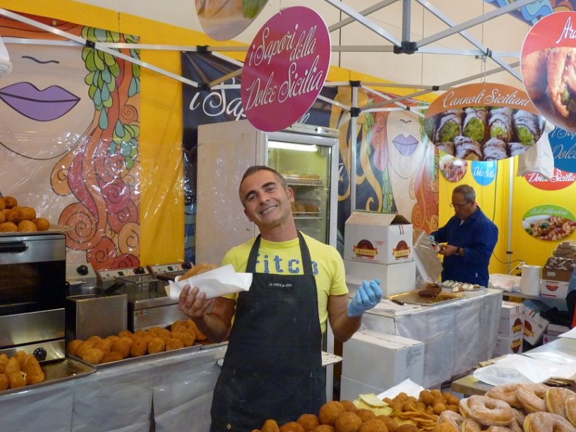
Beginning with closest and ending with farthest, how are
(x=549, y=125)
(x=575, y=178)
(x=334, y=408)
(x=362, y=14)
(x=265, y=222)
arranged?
(x=334, y=408), (x=265, y=222), (x=362, y=14), (x=549, y=125), (x=575, y=178)

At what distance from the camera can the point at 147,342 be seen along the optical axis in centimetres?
332

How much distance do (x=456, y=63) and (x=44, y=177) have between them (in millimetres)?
6776

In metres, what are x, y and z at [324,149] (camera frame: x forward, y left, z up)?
(4.86, -0.33, 0.61)

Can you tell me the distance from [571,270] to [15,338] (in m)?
6.25

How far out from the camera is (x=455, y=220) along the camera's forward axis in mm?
6246

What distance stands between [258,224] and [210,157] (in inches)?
83.4

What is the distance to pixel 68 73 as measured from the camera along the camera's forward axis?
395 centimetres

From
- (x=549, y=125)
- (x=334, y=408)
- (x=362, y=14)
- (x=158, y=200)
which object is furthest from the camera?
(x=549, y=125)

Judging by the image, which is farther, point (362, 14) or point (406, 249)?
point (406, 249)

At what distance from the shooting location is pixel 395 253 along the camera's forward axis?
5.15 meters

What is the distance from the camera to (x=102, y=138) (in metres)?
4.19

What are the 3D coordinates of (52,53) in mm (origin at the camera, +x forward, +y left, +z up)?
(3859, 1712, 1184)

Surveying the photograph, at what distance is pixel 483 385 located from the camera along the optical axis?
235 cm

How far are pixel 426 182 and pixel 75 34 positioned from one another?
5269mm

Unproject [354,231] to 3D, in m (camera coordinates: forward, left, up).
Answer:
(5.34, -0.66, -0.15)

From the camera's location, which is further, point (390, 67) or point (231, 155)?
point (390, 67)

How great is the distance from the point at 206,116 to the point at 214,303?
2.63m

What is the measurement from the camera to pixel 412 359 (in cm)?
438

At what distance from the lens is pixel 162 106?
454cm

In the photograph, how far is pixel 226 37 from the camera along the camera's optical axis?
2030 mm

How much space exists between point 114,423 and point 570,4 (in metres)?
6.69

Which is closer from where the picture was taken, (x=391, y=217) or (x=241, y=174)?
(x=241, y=174)
